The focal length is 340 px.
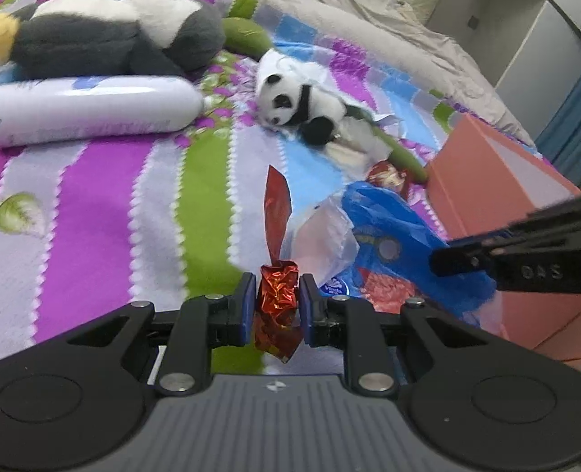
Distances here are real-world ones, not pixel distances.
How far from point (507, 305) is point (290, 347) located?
23.2 cm

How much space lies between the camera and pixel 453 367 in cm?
6.3

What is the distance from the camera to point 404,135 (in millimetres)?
526

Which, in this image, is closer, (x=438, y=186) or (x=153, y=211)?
(x=153, y=211)

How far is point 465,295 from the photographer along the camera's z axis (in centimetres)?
20.8

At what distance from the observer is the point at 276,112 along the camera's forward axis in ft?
1.21

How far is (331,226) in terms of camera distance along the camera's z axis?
0.20 metres

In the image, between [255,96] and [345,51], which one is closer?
[255,96]

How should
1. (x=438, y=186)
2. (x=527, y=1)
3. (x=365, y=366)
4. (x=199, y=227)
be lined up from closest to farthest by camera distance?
1. (x=365, y=366)
2. (x=199, y=227)
3. (x=438, y=186)
4. (x=527, y=1)

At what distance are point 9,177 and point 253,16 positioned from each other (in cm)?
55.1

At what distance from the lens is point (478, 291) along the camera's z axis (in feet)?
0.66

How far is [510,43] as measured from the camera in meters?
1.51

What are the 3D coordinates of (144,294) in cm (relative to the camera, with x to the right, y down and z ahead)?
(-9.2, 3.9, 20.0)

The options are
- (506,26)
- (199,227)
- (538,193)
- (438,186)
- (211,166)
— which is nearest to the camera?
(199,227)

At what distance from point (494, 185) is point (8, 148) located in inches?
19.34

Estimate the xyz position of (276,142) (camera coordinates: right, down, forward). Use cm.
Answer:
(-1.6, -10.7, 37.6)

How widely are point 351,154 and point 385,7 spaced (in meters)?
0.92

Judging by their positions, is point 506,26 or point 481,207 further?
point 506,26

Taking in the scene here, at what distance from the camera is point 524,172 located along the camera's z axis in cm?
45.3

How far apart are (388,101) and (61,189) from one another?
1.893 ft

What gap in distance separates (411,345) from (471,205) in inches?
12.81

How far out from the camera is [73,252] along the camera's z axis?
196 mm

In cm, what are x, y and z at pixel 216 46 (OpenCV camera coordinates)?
(-9.7, -24.7, 38.4)
